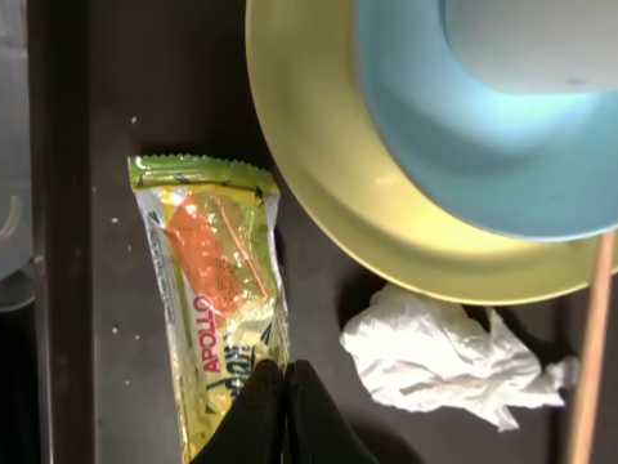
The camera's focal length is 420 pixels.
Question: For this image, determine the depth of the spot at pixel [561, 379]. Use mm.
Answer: 184 millimetres

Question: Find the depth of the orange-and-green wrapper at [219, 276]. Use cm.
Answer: 15.5 centimetres

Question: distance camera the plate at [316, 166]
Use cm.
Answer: 15.4 centimetres

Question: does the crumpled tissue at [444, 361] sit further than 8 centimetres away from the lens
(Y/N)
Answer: Y

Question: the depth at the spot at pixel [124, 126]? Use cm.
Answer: 15.1 centimetres

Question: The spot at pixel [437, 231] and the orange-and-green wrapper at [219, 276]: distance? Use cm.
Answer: 8.7 centimetres

